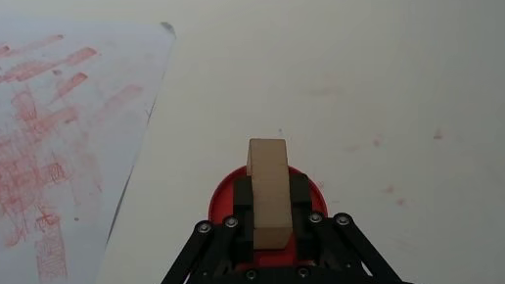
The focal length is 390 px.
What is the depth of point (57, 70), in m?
0.286
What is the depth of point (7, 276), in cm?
19.2
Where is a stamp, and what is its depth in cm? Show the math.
Position in the image: (270, 190)
Edges: (265, 139), (273, 248)
Apparent size = √((273 − 265)² + (248 − 139)²) = 109 px
True size ≈ 4.6 cm
Depth = focal length × true size / apparent size = 390 × 4.6 / 109 = 16.5 cm
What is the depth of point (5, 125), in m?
0.250
